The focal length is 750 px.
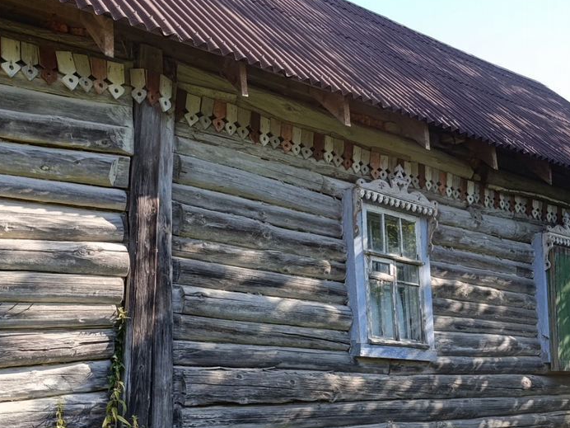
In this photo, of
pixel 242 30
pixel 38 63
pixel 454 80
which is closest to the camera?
pixel 38 63

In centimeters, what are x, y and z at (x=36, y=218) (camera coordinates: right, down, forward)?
(-160, 4, 494)

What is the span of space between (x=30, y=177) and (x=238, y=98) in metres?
2.00

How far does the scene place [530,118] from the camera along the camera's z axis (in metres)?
10.4

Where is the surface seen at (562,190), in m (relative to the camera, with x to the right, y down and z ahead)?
(3.64, -0.31, 9.80)

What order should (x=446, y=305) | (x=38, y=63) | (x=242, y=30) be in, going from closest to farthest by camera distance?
(x=38, y=63) < (x=242, y=30) < (x=446, y=305)

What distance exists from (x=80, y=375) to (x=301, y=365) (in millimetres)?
2069

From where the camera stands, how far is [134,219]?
5358 millimetres

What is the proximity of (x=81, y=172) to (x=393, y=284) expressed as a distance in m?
3.49

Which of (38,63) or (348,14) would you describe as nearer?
(38,63)

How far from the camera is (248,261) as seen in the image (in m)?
6.17

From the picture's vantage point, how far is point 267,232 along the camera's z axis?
6368 millimetres

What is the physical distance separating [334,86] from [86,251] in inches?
94.2

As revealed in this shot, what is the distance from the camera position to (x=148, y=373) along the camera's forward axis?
206 inches

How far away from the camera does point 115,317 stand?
5185mm

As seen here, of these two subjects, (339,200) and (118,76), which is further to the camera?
(339,200)

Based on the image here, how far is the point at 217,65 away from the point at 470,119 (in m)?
3.17

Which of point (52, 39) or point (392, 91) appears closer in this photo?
point (52, 39)

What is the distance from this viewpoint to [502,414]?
27.5 feet

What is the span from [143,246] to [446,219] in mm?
3952

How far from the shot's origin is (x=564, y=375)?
9366 millimetres

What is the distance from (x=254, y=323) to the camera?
608 centimetres

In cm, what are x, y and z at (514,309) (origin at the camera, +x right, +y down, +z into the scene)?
(272, 113, 881)
